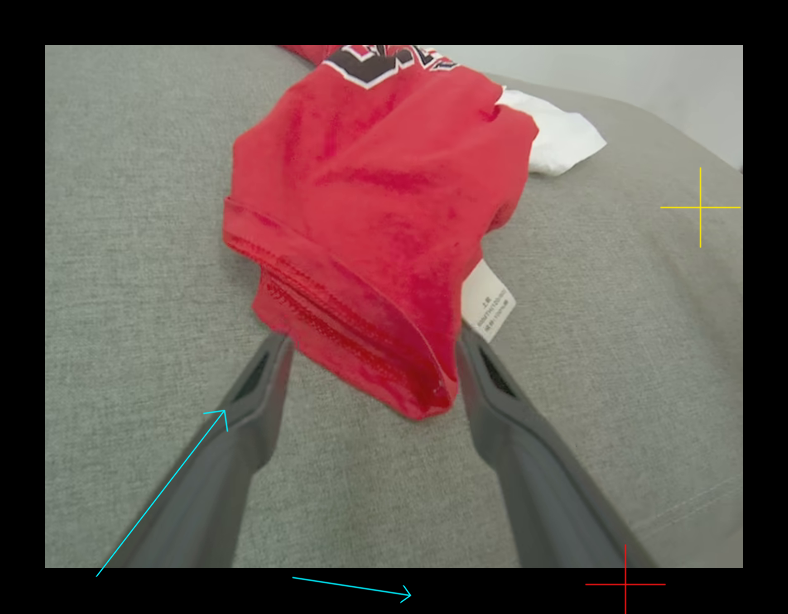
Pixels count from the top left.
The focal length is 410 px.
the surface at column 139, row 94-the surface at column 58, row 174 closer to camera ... The surface at column 58, row 174
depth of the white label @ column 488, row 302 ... 179 millimeters
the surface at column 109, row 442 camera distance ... 111 millimeters
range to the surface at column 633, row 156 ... 329 millimeters
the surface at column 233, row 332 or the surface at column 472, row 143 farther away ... The surface at column 472, row 143
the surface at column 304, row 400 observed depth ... 144 millimeters
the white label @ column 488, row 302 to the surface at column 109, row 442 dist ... 145 millimeters
